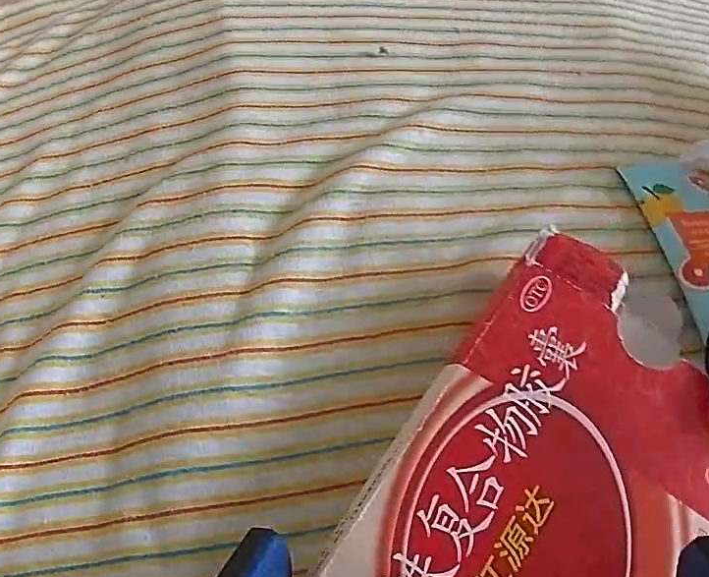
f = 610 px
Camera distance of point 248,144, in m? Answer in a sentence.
It's about 0.189 meters away.
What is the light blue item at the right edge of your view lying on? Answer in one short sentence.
It is lying on the striped cloth.
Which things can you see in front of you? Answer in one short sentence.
I can see a red and cream medicine box, part of a light blue printed item, and a striped cloth.
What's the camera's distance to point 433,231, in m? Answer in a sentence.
The depth is 0.176 meters.
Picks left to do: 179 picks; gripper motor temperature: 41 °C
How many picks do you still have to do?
179 picks
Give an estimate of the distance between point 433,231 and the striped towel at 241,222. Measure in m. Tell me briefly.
approx 0.056 meters
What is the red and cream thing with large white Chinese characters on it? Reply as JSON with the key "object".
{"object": "medicine box"}
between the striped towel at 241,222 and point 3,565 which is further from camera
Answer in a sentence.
The striped towel at 241,222 is further.
